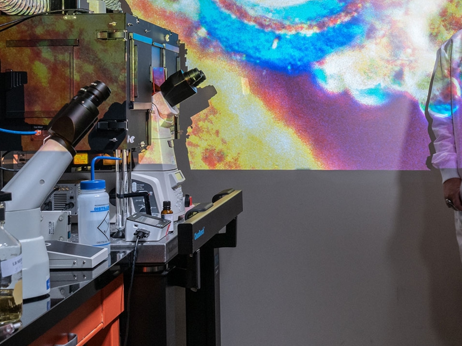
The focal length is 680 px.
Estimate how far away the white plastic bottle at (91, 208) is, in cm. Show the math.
Endpoints: (93, 179), (94, 246)
Real span ≈ 15.7 cm
Span in pixels = √((94 − 93)² + (246 − 179)²) = 67 px
Distance = focal length × real span ÷ span in pixels = 680 × 15.7 ÷ 67 = 159.3 cm
